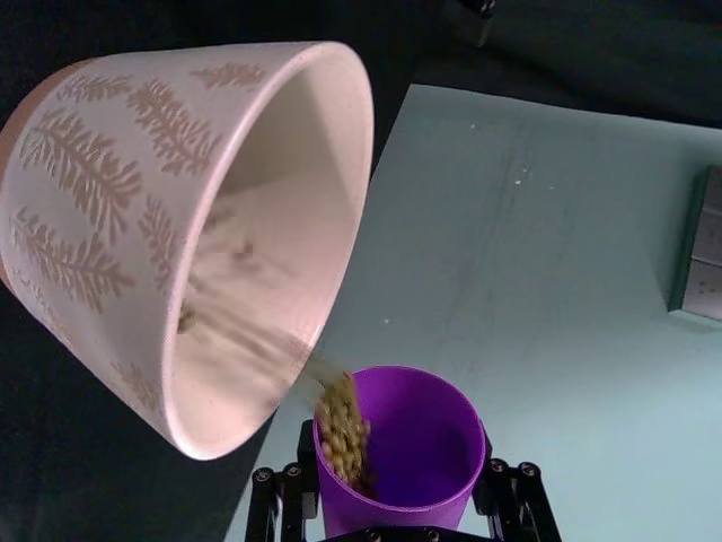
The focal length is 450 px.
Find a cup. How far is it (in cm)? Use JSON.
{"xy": [172, 177], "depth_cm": 8.9}
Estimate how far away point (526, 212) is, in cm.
79.6
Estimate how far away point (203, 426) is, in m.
0.138
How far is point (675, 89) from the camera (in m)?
0.722
